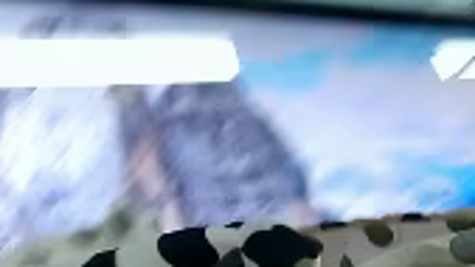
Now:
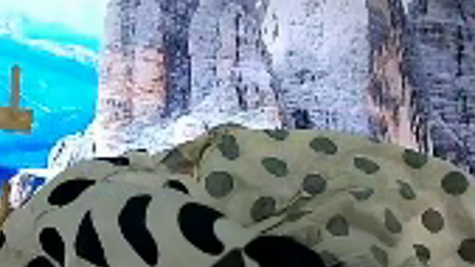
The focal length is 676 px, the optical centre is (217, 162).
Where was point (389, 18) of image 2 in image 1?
[137, 119]
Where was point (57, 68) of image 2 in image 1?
out of view
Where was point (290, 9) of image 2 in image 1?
[29, 129]
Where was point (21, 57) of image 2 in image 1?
out of view
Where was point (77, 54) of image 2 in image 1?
out of view
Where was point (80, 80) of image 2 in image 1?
out of view
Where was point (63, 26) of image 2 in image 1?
out of view
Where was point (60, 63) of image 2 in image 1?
out of view
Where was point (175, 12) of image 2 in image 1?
out of view
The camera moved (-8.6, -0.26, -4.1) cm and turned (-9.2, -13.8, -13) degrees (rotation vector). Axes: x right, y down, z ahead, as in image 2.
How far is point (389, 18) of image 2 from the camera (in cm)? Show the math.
Same point in image 1: (137, 119)
Lens distortion: small
Without the rotation = (137, 119) rotated by (9.2, 13.8, 13) degrees = (324, 9)
Shift in x = 324 - 389 = -65 px
Pixels from centre = 324 - 217 = 107 px
Depth = (focal length * move right - pixels from centre * move ahead) / shift = (676 * (-8.6) - 107 * (-4.1)) / (-65) = (-5813.6 - (-438.7)) / (-65) = -5374.9 / (-65) = 82.7 cm
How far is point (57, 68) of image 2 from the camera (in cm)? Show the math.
Same point in image 1: out of view, so can't triangulate
Depth ~ 67.3 cm
